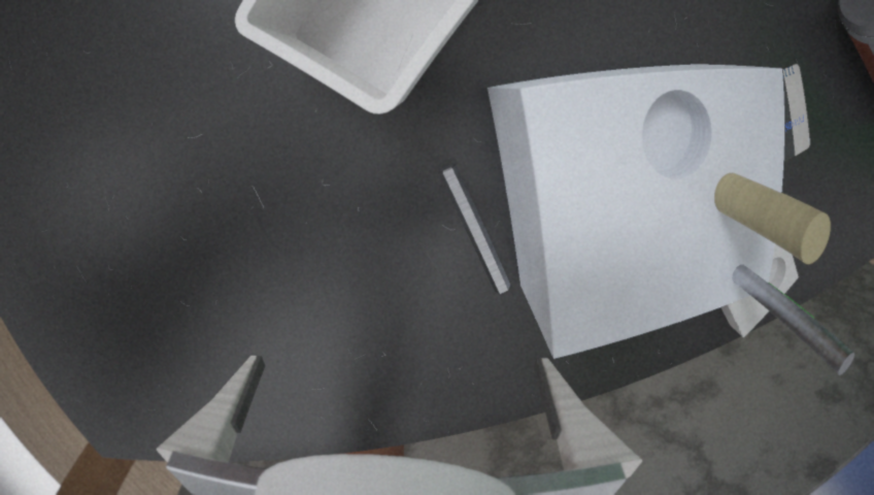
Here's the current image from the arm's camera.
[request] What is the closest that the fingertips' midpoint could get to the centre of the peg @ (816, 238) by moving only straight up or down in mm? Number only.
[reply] 130
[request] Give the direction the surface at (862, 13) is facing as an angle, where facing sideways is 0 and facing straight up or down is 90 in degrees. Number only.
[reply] 0
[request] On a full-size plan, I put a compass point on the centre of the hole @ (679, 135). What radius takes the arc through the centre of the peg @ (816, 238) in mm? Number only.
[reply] 33
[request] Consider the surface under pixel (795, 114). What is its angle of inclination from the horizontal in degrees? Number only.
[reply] 0
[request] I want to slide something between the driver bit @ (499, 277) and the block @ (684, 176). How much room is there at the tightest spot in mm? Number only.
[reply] 6
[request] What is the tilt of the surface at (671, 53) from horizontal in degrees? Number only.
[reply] 0
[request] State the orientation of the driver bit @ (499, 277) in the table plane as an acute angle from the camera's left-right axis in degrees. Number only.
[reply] 65
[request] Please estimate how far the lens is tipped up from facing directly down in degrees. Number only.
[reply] 23
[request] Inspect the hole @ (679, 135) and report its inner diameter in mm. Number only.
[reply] 29
